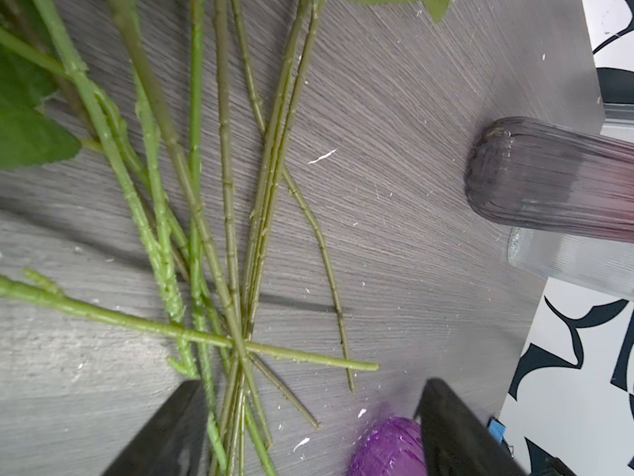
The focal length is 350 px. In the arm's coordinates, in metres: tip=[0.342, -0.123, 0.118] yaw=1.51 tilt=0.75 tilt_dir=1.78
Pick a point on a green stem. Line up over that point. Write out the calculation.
Green stem: at (298, 196)
Going straight down, the gripper lands at: (179, 281)
Offset right in the image ≈ 0.080 m
Offset up in the image ≈ 0.020 m
Image right, in the arm's axes = (cos(yaw), sin(yaw)) = (cos(1.51), sin(1.51)) = (0.061, 0.998)
Image up, in the arm's axes = (-sin(yaw), cos(yaw)) = (-0.998, 0.061)
Move = offset right × image right + offset up × image up = 0.080 × (0.061, 0.998) + 0.020 × (-0.998, 0.061) = (-0.015, 0.081) m
Goal = tip + move = (0.342, -0.123) + (-0.015, 0.081) = (0.327, -0.042) m
Distance to move = √((-0.015)² + 0.081²) = 0.082 m
Lined up already (within 0.02 m)? 0.082 ≥ 0.02, so no
